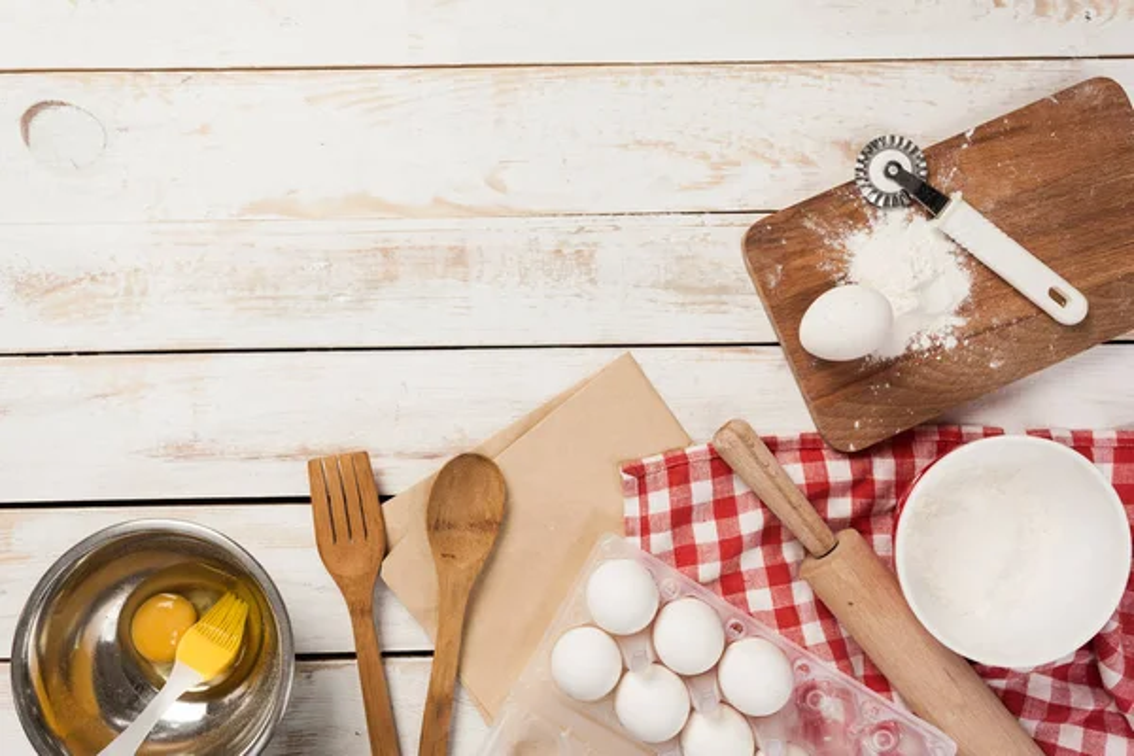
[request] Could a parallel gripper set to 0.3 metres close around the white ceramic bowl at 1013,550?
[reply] yes
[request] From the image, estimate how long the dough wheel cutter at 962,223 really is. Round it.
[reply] It's 0.17 metres long.
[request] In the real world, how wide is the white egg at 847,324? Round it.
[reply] Around 0.04 metres across.
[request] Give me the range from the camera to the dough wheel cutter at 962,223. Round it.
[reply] Maybe 1.00 metres.
